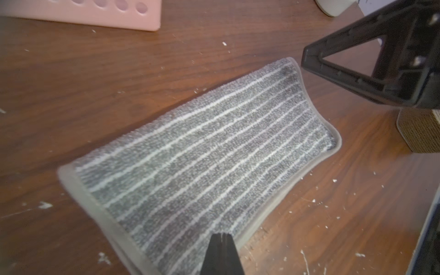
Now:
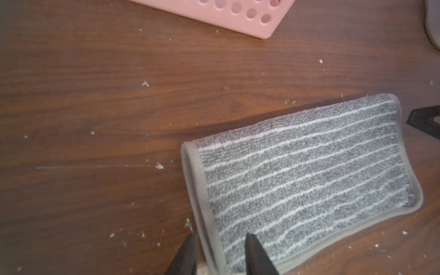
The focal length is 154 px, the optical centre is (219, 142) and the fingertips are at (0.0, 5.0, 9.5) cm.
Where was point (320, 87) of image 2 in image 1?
[229, 69]
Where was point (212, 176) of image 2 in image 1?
[106, 194]
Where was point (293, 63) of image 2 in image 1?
[195, 50]
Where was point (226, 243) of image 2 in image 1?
[154, 254]
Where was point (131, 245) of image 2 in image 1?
out of view
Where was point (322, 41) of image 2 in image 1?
[222, 24]
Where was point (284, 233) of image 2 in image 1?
[218, 217]
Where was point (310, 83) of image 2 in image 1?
[218, 67]
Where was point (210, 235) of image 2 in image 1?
[130, 255]
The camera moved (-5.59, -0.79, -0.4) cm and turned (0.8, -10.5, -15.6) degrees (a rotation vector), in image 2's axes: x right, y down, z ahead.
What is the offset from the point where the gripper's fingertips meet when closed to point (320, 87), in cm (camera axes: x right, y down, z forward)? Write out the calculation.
Match in image 1: (229, 69)
Lens distortion: small
Corrected for the turn = (229, 69) rotated by (-0.8, 10.5, 15.6) degrees = (277, 78)
Parallax in x = 277 - 320 = -43 px
Pixels from centre = 277 - 219 = 58 px
Depth = (focal length * move right - pixels from centre * move ahead) / parallax = (154 * (-5.59) - 58 * (-0.4)) / (-43) = (-860.86 - (-23.2)) / (-43) = -837.66 / (-43) = 19.5 cm
Right of the camera: about 12.8 cm
Down from the camera: about -6.5 cm
Offset = (right, down, depth) - fingertips = (12.8, -6.5, 19.5) - (0.0, 5.0, 9.5) = (12.8, -11.5, 10.0) cm
If I closed now, would that point be between the fingertips? no
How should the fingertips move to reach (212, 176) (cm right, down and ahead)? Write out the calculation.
Match in image 1: (106, 194)
Lens distortion: small
Corrected for the turn = (106, 194) rotated by (-0.8, 10.5, 15.6) degrees = (136, 165)
Parallax in x = 136 - 212 = -76 px
Pixels from centre = 136 - 219 = -83 px
Depth = (focal length * move right - pixels from centre * move ahead) / parallax = (154 * (-5.59) - (-83) * (-0.4)) / (-76) = (-860.86 - 33.2) / (-76) = -894.06 / (-76) = 11.8 cm
Right of the camera: about -0.5 cm
Down from the camera: about 2.4 cm
Offset = (right, down, depth) - fingertips = (-0.5, 2.4, 11.8) - (0.0, 5.0, 9.5) = (-0.5, -2.6, 2.3) cm
If I closed now, would that point be between the fingertips? no
